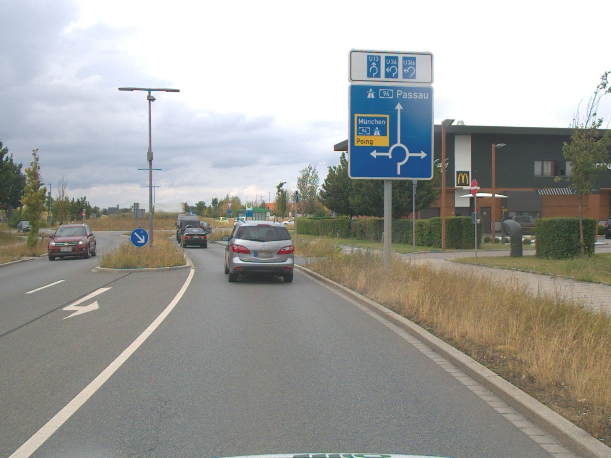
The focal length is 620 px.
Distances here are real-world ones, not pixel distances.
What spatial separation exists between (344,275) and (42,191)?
92.3 ft

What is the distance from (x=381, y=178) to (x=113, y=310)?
9.01m

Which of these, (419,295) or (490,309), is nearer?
(490,309)

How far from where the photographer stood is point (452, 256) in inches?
1024

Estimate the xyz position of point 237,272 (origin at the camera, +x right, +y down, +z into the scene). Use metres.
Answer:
(-1.71, 1.04, 15.58)

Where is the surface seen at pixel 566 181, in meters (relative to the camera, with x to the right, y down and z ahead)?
(9.35, -1.63, 21.99)

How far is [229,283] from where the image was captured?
16421mm

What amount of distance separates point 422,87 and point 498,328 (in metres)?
10.9

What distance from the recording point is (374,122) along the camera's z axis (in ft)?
57.9

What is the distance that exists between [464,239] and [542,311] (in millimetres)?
21301

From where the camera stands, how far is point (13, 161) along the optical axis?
6260cm

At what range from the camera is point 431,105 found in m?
17.8

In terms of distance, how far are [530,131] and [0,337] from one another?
54673 mm

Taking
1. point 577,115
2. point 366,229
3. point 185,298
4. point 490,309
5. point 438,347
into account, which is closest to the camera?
point 438,347

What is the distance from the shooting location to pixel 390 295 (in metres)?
11.8

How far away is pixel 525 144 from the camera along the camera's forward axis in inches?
2285

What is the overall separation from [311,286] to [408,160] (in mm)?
4684

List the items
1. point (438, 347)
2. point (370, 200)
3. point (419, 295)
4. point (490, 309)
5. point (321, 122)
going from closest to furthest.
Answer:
1. point (438, 347)
2. point (490, 309)
3. point (419, 295)
4. point (321, 122)
5. point (370, 200)

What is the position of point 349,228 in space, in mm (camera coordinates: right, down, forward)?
(3373, -54, 47450)

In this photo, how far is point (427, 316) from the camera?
945 cm

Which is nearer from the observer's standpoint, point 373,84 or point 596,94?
point 373,84

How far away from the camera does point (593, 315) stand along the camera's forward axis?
9080mm

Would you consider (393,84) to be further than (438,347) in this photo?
Yes
